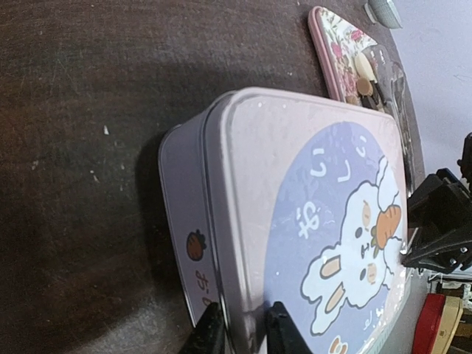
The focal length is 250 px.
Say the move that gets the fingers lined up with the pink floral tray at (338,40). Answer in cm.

right by 11.7, then up by 14.5

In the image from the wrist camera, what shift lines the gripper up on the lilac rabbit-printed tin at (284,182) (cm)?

right by 1.6, then up by 4.6

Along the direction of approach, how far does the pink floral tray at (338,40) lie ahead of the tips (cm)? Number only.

25.2

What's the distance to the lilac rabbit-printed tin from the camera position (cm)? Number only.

10.0

